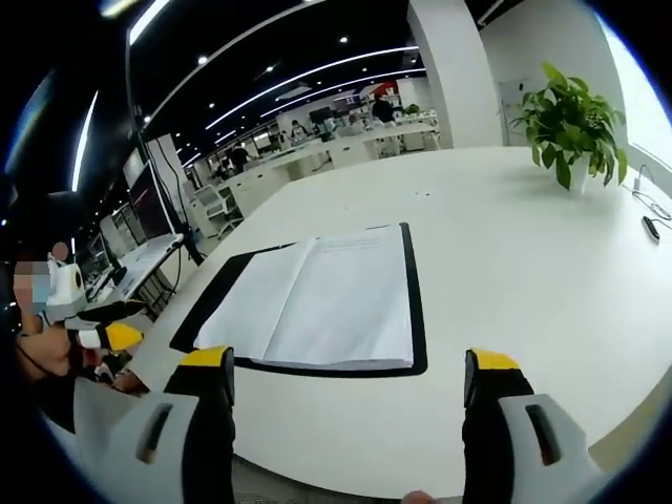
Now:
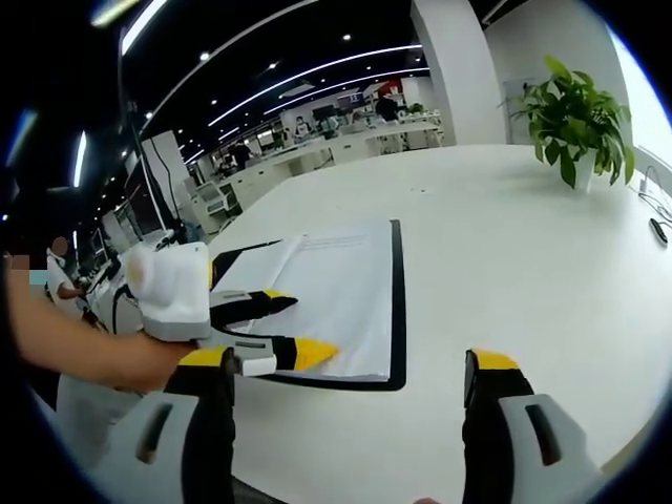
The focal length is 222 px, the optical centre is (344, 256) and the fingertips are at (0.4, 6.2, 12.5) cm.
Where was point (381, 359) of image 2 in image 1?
[403, 348]
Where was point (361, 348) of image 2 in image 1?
[381, 340]
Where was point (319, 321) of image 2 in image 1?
[338, 319]
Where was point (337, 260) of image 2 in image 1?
[353, 262]
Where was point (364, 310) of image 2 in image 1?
[382, 307]
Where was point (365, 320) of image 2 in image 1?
[383, 317]
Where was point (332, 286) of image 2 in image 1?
[351, 285]
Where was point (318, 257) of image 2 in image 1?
[335, 259]
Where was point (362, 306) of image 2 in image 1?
[380, 303]
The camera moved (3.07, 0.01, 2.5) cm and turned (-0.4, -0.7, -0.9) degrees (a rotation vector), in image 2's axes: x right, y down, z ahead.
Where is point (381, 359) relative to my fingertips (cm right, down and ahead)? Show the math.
In image 1: (403, 348)
Lens distortion: too large to triangulate
Depth by eye ≈ 19.1 cm
Right of the camera ≈ 3.5 cm
Down from the camera ≈ 9.7 cm
From the fingertips = (right, down, depth) - fingertips = (3.5, 9.7, 19.1) - (0.4, 6.2, 12.5) = (3.1, 3.5, 6.6) cm
Between the fingers? no
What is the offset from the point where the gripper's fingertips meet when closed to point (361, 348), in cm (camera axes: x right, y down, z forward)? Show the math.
In image 1: (381, 340)
Lens distortion: too large to triangulate
Depth by eye ≈ 20.5 cm
Right of the camera ≈ 1.7 cm
Down from the camera ≈ 9.0 cm
From the fingertips = (right, down, depth) - fingertips = (1.7, 9.0, 20.5) - (0.4, 6.2, 12.5) = (1.3, 2.8, 8.0) cm
Between the fingers? no
